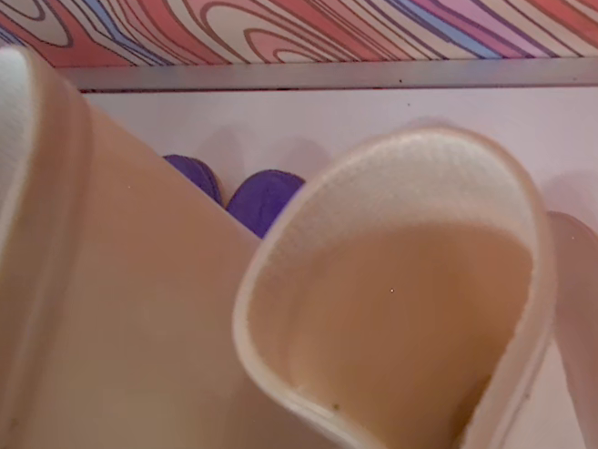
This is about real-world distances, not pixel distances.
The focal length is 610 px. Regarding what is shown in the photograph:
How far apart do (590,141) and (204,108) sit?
30.8 centimetres

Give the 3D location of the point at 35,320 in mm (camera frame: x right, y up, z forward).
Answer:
(-55, -20, 152)

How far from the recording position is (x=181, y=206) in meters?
0.20

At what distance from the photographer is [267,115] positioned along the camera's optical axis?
0.50 metres

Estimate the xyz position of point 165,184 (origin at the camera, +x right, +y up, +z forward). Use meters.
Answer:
(-0.037, 0.011, 0.198)

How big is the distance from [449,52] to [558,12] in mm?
93

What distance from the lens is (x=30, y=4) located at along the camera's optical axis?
1.873 ft

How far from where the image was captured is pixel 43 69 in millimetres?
172

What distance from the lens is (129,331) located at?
0.565 feet

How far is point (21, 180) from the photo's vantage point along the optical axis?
0.15m

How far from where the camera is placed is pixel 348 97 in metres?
0.47

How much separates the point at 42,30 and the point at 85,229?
49.1 centimetres

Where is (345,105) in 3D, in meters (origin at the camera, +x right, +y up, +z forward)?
(0.038, 0.084, 0.467)

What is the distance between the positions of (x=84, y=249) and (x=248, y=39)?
38.4 cm

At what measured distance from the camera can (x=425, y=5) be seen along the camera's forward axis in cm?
42.1

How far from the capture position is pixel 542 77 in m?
0.41
